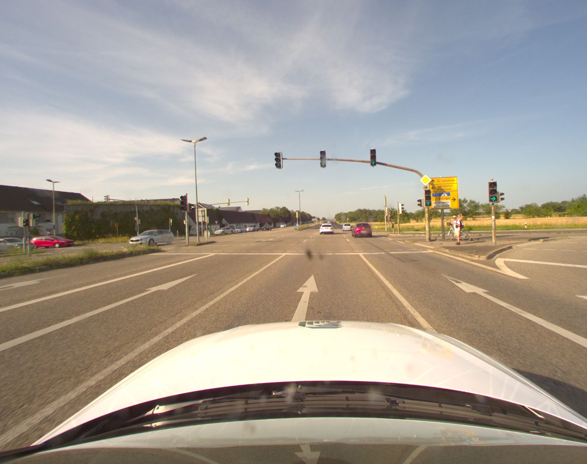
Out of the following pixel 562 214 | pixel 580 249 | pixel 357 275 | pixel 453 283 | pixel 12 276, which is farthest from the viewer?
pixel 562 214

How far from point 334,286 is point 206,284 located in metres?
3.30

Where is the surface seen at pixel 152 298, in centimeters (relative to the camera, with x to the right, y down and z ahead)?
(-296, 138, 590)

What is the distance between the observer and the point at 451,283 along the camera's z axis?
627 centimetres

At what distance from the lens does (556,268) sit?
758cm

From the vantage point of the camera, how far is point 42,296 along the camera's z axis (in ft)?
20.5

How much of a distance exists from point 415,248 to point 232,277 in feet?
36.2

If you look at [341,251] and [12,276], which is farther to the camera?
[341,251]

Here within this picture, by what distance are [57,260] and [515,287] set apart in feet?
48.4

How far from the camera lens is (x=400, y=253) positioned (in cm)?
1253

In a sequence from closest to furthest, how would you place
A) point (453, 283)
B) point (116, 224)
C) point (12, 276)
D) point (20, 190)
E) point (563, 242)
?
point (453, 283)
point (12, 276)
point (563, 242)
point (116, 224)
point (20, 190)

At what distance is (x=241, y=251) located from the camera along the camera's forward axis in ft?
50.2

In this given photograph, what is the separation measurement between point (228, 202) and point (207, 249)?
2826 centimetres

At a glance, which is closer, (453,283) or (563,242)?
(453,283)

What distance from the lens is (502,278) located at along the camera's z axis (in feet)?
21.6

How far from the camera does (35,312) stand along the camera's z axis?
5.20 m

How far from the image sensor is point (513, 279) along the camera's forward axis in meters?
6.47

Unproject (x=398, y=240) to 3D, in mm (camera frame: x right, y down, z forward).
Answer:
(8986, 708, 21485)

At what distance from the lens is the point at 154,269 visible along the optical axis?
9721 mm

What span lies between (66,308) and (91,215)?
50.5 m

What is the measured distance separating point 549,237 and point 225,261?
944 inches

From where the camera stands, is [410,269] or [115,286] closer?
[115,286]

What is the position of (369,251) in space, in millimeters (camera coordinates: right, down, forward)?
(4266, 1042, 14270)
